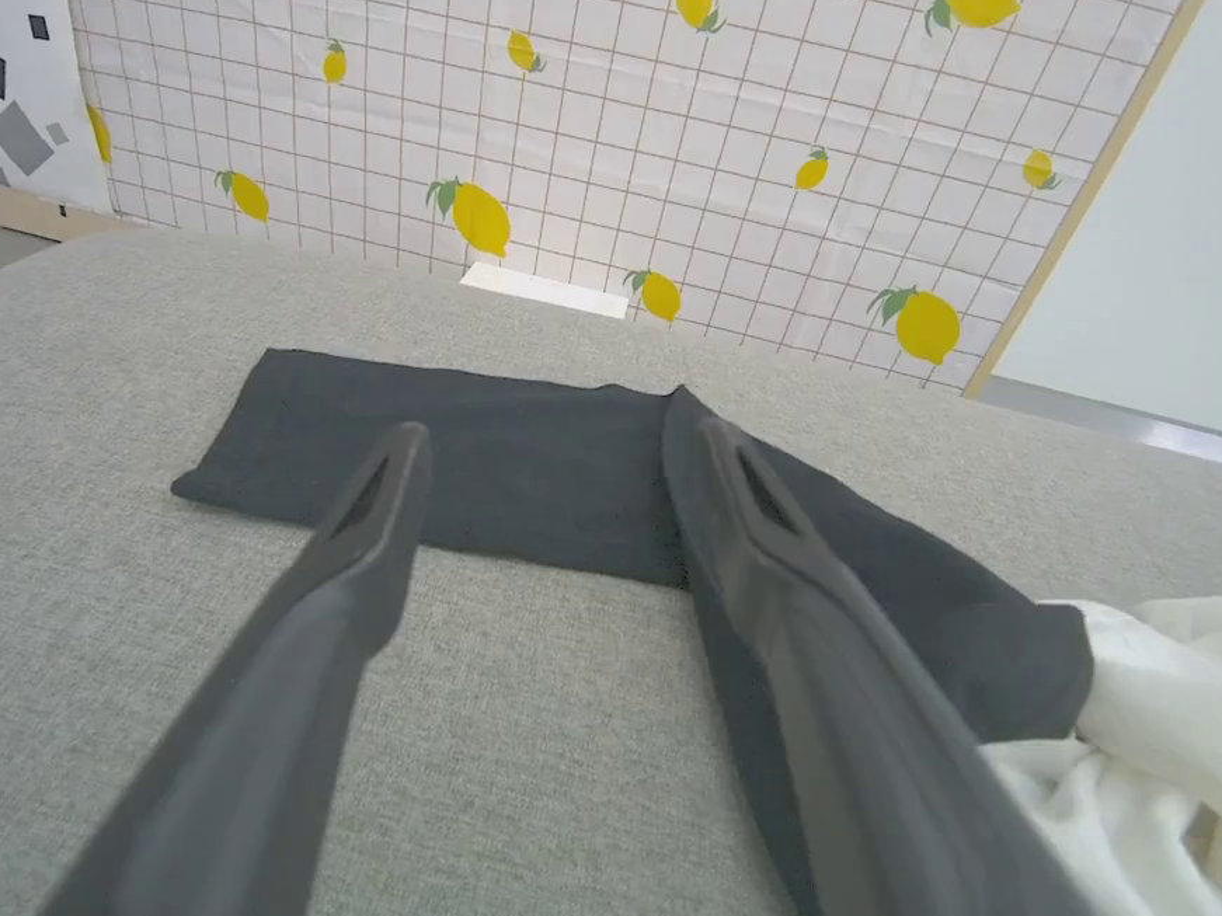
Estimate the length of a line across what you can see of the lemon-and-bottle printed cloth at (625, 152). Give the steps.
Physical span ≈ 128.2 cm
Edges: (108, 152), (1099, 152)
Span in pixels = 1099 − 108 = 991 px
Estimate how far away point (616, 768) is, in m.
0.19
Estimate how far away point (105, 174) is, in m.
1.04
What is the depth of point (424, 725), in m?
0.19
